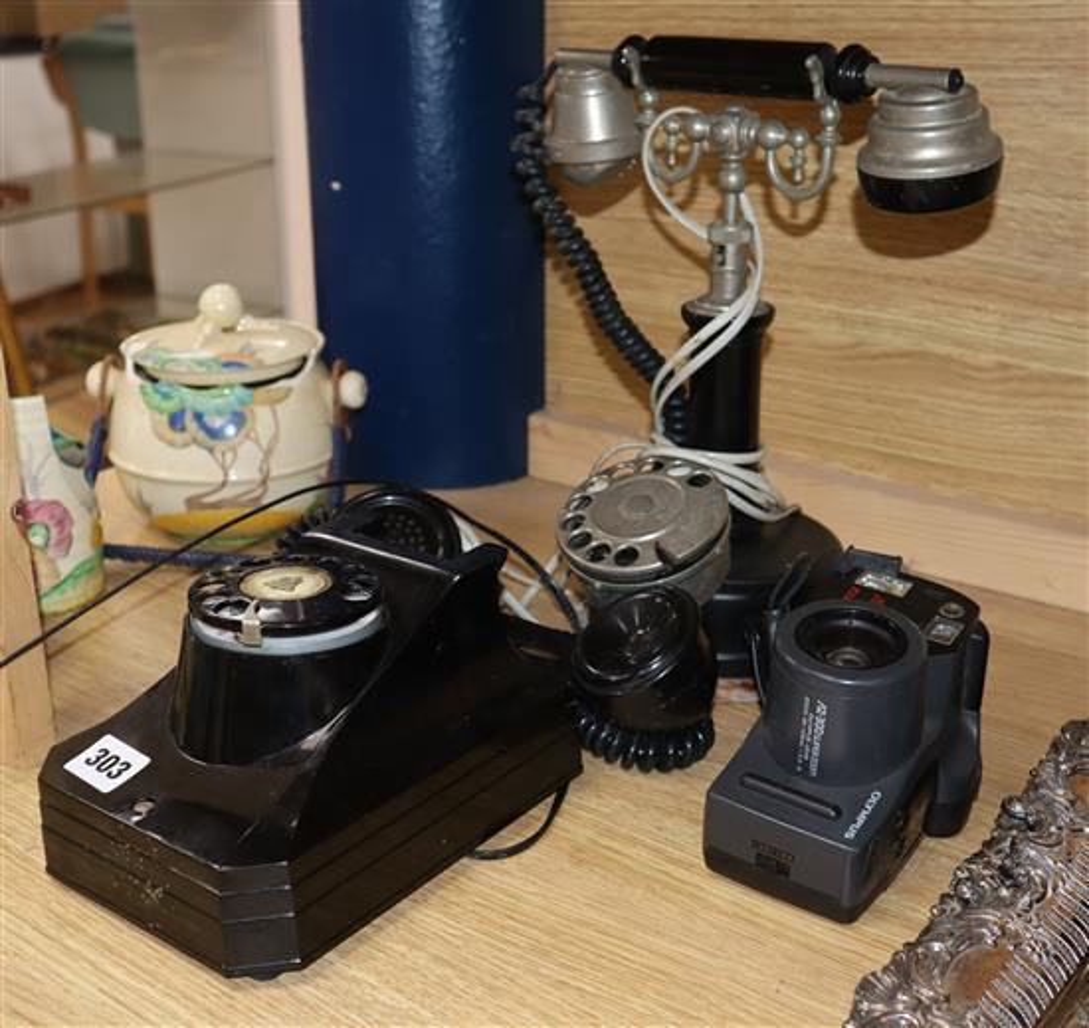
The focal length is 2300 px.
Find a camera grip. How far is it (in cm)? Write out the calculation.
Position in the image: (961, 747)
Edge pixels: (943, 836), (983, 622)
Size in the image = √((983 − 943)² + (836 − 622)²) = 218 px
Actual size ≈ 9.7 cm
Distance = focal length × actual size / size in the image = 2300 × 9.7 / 218 = 102.3 cm
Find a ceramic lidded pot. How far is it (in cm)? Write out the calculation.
Position in the image: (222, 418)
Edge pixels: (109, 456), (357, 373)
Size in the image = √((357 − 109)² + (456 − 373)²) = 262 px
Actual size ≈ 14.1 cm
Distance = focal length × actual size / size in the image = 2300 × 14.1 / 262 = 123.8 cm
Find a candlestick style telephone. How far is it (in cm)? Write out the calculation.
Position in the image: (729, 315)
Edge pixels: (723, 672), (771, 42)
Size in the image = √((771 − 723)² + (672 − 42)²) = 632 px
Actual size ≈ 31.4 cm
Distance = focal length × actual size / size in the image = 2300 × 31.4 / 632 = 114.3 cm
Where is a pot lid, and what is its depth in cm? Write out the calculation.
Position in the image: (222, 345)
Edge pixels: (121, 349), (323, 341)
Size in the image = √((323 − 121)² + (349 − 341)²) = 202 px
Actual size ≈ 10.9 cm
Distance = focal length × actual size / size in the image = 2300 × 10.9 / 202 = 124.1 cm
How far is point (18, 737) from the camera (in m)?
1.079
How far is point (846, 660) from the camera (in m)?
0.995
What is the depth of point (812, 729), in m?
0.977
